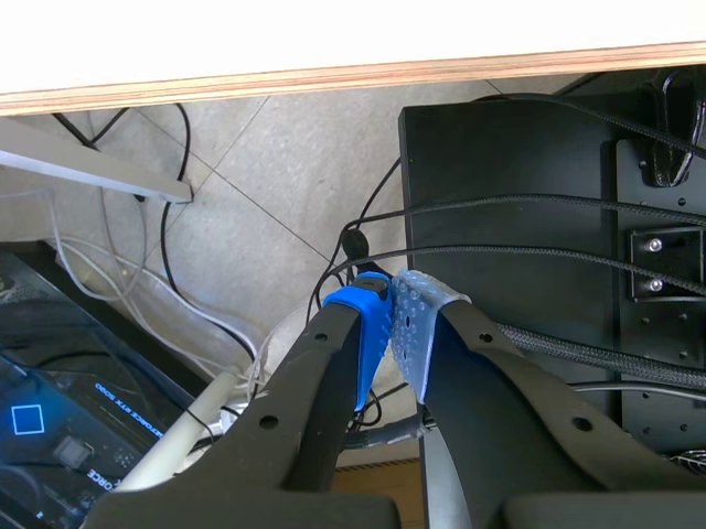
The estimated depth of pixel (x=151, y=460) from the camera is 48.4 centimeters.
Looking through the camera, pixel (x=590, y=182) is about 33.5 centimeters away.
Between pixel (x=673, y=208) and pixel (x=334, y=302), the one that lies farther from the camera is pixel (x=673, y=208).
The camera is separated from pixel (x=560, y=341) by 31.8 centimeters.
